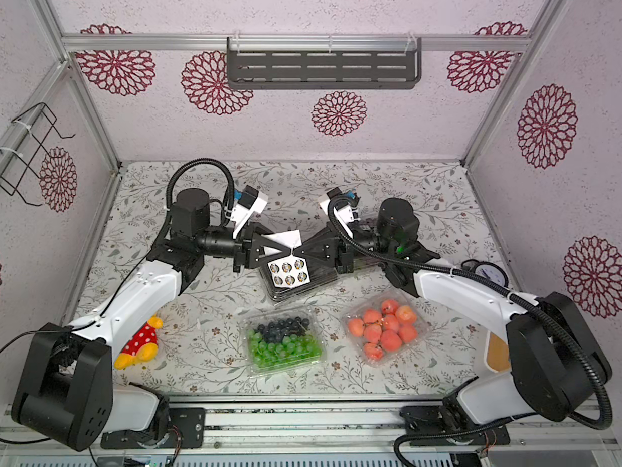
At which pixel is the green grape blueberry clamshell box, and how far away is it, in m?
(280, 342), 0.824 m
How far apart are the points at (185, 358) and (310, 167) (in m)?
0.684
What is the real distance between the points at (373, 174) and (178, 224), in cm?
76.5
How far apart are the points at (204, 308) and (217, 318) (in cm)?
4.2
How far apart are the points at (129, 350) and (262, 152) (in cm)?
71.4
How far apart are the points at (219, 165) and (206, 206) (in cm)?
7.8
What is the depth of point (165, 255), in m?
0.624
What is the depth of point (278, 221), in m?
1.091
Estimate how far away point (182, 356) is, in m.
0.849
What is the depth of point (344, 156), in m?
1.275
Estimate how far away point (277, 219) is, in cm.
109.8
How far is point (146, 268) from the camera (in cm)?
58.4
